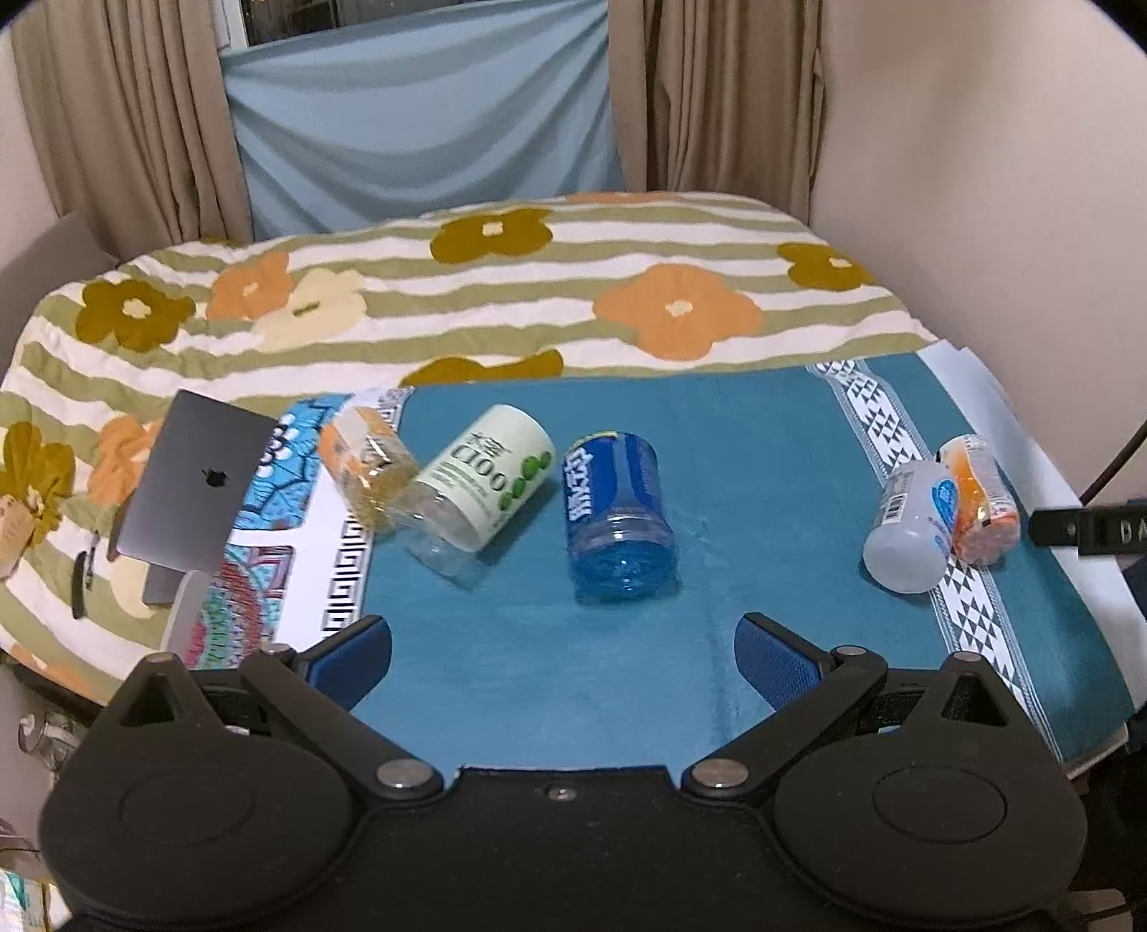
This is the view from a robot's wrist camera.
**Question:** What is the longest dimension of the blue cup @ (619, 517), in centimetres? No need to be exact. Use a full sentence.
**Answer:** The estimate for the length of the blue cup @ (619, 517) is 11 centimetres.

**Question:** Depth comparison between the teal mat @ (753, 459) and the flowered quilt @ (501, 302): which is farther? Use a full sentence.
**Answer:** Between the teal mat @ (753, 459) and the flowered quilt @ (501, 302), the object deeper in the scene is the flowered quilt.

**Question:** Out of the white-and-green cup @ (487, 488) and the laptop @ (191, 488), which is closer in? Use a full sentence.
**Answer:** When the white-and-green cup @ (487, 488) and the laptop @ (191, 488) are compared by distance to the camera, the closer is the white-and-green cup.

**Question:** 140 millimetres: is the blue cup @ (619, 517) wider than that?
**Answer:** no

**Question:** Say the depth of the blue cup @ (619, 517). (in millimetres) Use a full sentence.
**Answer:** The estimated depth of the blue cup @ (619, 517) from the camera is 292 millimetres.

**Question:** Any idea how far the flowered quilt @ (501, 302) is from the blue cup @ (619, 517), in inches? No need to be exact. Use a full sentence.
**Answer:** Taking depth into account, the flowered quilt @ (501, 302) and the blue cup @ (619, 517) are 28 inches apart.

